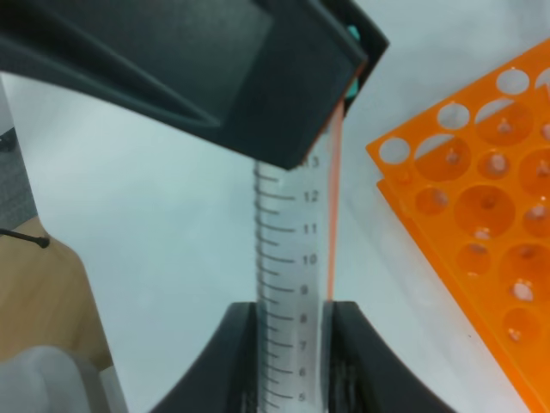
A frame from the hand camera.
Seen from the camera, of the spot at (515, 300) and the spot at (71, 174) the further one is the spot at (71, 174).
Looking through the camera, the spot at (403, 272) is about 291 millimetres away.
The distance from the camera to the spot at (359, 254) comes out to 302 millimetres.
The z-distance from the camera to the spot at (169, 374) is 324 millimetres.
In this image, the depth of the spot at (436, 249) is roughly 240 millimetres.
The 3D distance between the spot at (169, 374) and the spot at (71, 174) comes to 167 millimetres.
The straight-line distance between the spot at (466, 192) and the spot at (515, 300) is 53 millimetres.
distance from the spot at (359, 254) to the spot at (436, 249) is roughly 67 millimetres
